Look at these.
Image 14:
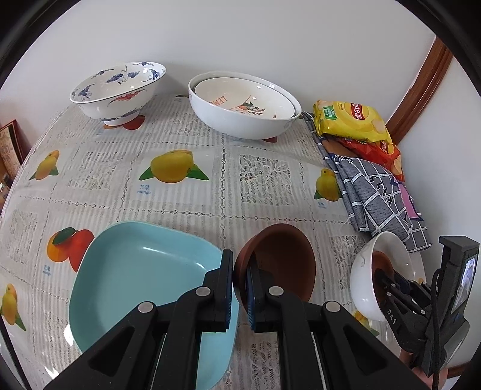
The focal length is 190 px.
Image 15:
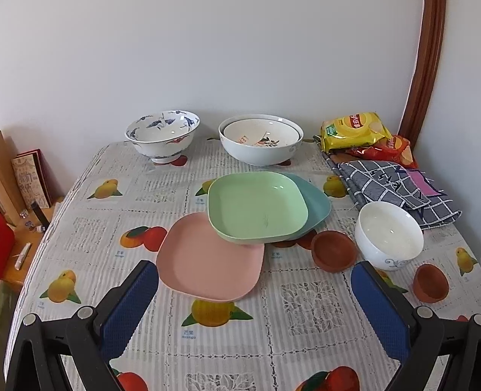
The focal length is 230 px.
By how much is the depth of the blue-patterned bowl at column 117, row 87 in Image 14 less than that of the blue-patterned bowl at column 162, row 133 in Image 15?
31.3 centimeters.
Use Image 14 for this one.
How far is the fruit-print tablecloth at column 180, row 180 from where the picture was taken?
Around 22.1 centimeters.
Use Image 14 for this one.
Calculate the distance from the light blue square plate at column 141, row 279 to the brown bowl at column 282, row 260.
Around 12.8 centimeters.
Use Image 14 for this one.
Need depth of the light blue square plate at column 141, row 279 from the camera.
Around 14.8 centimeters.
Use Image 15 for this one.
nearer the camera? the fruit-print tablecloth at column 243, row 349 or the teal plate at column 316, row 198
The fruit-print tablecloth.
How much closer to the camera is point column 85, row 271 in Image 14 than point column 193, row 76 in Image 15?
42.0 centimeters.
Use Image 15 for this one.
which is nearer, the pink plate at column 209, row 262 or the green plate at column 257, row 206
The pink plate.
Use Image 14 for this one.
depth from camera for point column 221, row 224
Around 20.6 centimeters.
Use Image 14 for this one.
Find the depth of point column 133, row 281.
Around 14.4 centimeters.
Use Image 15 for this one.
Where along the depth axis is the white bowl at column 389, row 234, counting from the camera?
Around 33.1 centimeters.
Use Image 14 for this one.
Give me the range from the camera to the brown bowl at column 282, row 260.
Around 13.6 centimeters.
